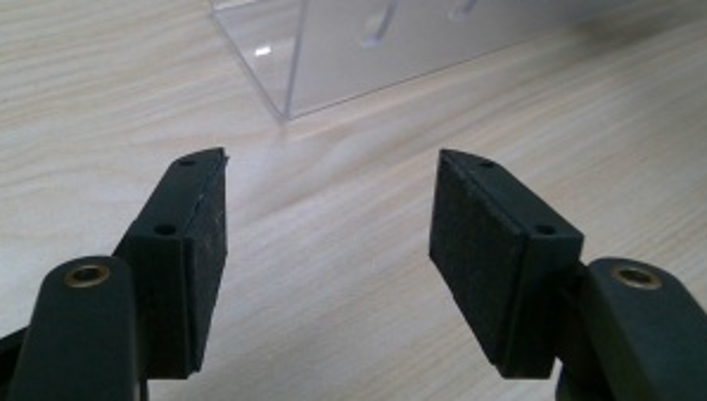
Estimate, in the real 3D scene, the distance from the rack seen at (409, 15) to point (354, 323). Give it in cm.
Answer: 9.8 centimeters.
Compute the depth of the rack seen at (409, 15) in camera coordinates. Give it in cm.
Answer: 16.8 centimeters.
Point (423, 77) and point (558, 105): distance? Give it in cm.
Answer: 5.7 centimeters.
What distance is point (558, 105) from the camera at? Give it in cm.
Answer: 21.8 centimeters.
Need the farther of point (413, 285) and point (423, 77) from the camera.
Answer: Point (423, 77).
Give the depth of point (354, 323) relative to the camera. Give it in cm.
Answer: 14.7 centimeters.
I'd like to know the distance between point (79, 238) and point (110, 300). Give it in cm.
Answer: 8.8 centimeters.
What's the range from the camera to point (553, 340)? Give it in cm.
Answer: 8.5 centimeters.
